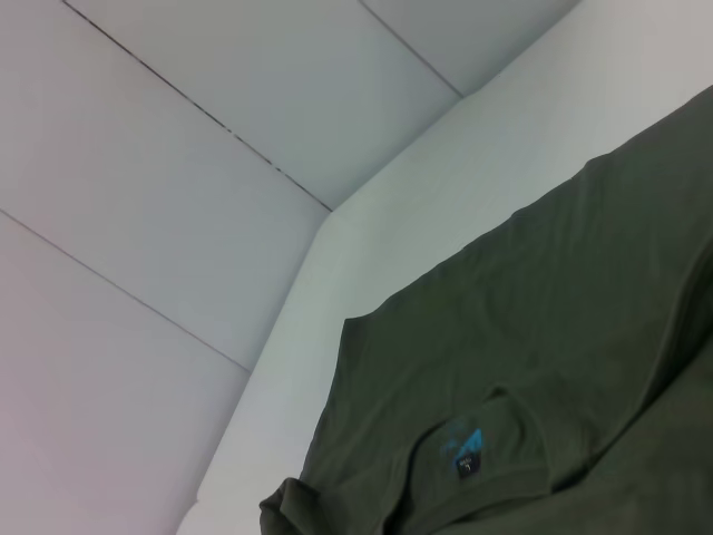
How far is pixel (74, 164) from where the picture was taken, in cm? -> 103.5 centimeters
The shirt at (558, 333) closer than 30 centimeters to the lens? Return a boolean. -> false
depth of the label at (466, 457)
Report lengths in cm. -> 47.4 centimeters
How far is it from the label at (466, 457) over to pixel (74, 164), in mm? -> 813 millimeters
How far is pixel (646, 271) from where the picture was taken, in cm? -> 44.4 centimeters
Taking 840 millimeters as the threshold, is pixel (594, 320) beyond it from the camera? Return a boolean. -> false
